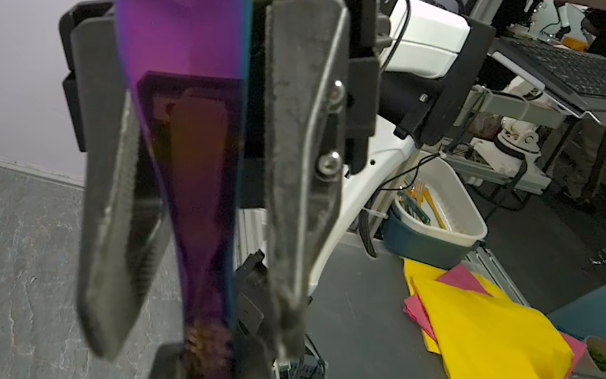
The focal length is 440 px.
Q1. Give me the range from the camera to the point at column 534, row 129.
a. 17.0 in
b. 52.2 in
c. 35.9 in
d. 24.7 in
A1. b

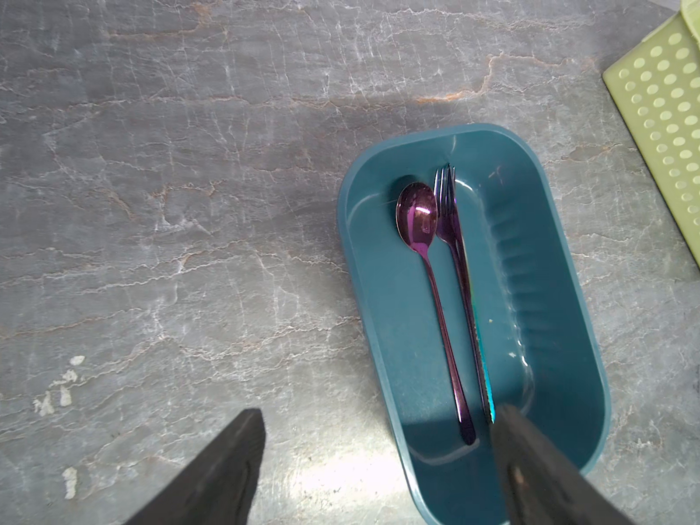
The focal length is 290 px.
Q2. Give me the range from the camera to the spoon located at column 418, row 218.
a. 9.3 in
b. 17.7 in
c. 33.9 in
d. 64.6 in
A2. a

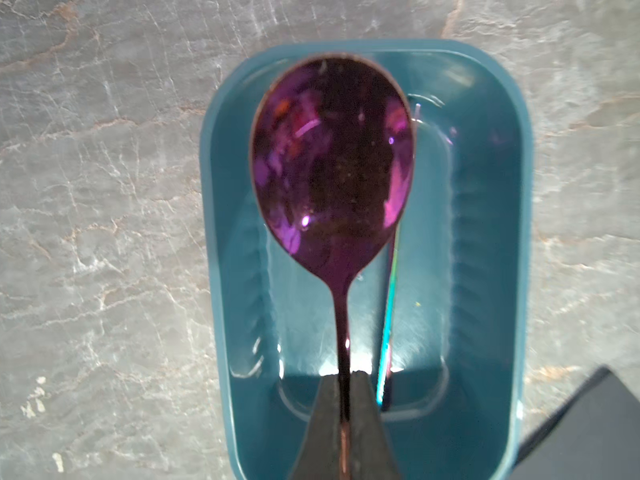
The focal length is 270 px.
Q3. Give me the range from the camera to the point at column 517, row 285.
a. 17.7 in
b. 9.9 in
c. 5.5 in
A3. c

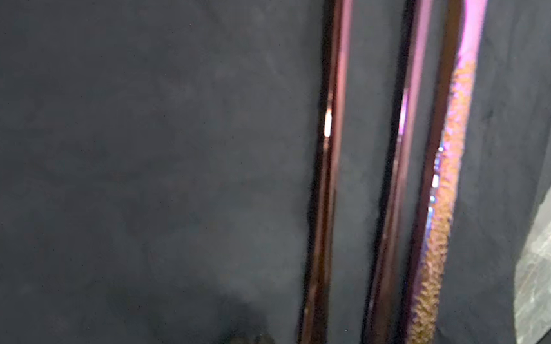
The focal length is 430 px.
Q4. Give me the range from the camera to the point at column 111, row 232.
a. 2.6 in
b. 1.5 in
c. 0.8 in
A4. a

